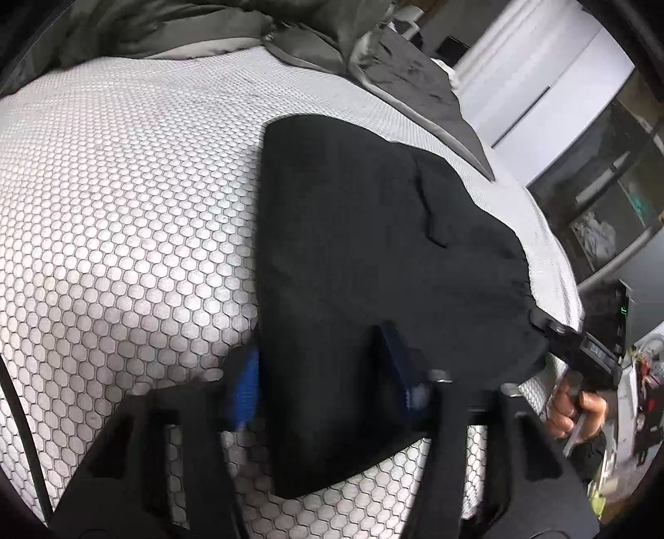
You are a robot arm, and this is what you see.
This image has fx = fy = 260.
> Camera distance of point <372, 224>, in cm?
16
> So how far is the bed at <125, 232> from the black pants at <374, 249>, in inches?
6
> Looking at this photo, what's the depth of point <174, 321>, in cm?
11
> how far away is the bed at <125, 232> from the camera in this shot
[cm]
11
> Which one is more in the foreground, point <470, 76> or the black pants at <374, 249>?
black pants at <374, 249>
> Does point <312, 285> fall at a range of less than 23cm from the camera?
yes
